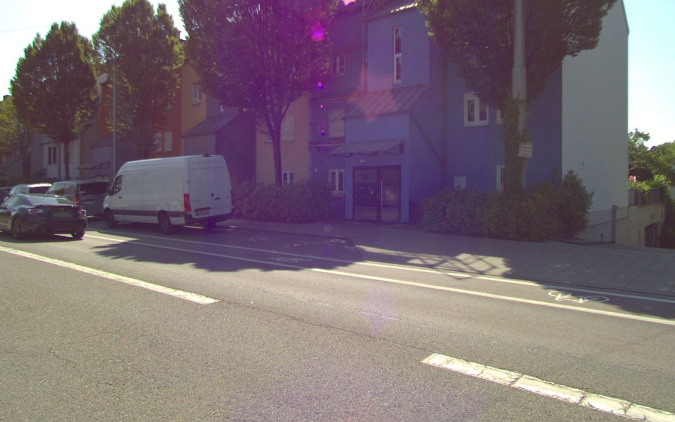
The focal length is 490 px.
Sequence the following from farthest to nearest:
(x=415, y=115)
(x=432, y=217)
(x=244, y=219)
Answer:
(x=244, y=219), (x=432, y=217), (x=415, y=115)

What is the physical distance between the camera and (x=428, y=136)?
58.1 feet

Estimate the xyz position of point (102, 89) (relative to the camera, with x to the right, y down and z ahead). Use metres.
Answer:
(-19.32, -9.66, 38.87)

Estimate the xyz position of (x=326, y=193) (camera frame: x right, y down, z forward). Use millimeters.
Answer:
(-445, -655, 18939)

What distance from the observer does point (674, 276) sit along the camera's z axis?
9136 millimetres

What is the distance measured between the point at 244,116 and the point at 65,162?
17.5m

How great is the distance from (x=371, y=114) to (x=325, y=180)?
2963 mm

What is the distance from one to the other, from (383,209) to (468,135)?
423cm

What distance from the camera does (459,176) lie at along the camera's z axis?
18.6m

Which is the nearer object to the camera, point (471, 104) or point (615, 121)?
point (471, 104)

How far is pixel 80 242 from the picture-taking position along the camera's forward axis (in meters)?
13.5

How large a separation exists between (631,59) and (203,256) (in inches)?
949

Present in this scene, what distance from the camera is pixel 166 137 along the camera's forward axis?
31.6 meters

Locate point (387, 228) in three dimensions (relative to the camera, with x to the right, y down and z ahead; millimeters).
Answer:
(1719, 592, 16925)

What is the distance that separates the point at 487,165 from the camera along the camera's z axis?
704 inches

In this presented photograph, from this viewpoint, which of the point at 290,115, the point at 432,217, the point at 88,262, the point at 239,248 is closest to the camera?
the point at 88,262

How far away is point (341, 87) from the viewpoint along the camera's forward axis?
22.0 metres

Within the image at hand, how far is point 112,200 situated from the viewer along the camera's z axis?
19319 mm

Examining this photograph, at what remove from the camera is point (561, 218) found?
13.2 metres

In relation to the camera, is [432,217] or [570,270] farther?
[432,217]

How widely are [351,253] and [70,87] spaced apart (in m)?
28.1

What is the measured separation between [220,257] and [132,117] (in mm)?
19551

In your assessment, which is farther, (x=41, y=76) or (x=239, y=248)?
(x=41, y=76)
